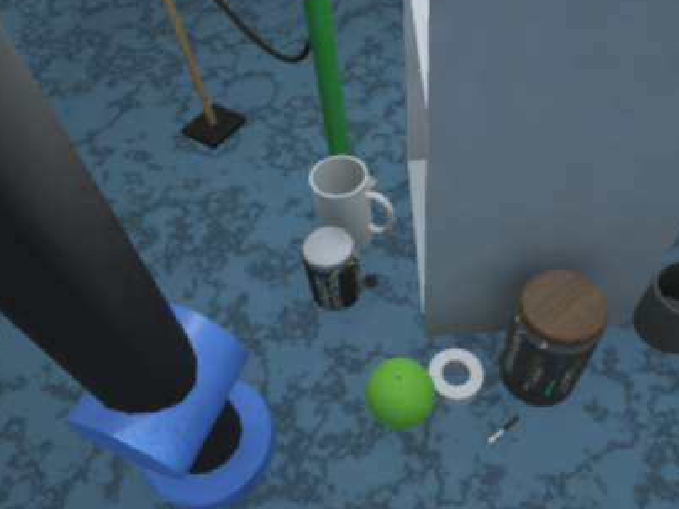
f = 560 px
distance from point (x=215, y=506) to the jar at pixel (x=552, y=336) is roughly thirty-seven centimetres
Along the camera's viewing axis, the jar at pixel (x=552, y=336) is forty-nine centimetres out.
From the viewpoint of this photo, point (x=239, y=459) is fifty-seven centimetres away.
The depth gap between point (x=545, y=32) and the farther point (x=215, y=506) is twenty-one centimetres.
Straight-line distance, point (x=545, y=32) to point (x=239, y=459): forty-eight centimetres.
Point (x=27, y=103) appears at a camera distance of twenty-five centimetres.
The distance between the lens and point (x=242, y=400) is sixty-one centimetres.
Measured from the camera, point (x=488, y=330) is sixty-six centimetres away.
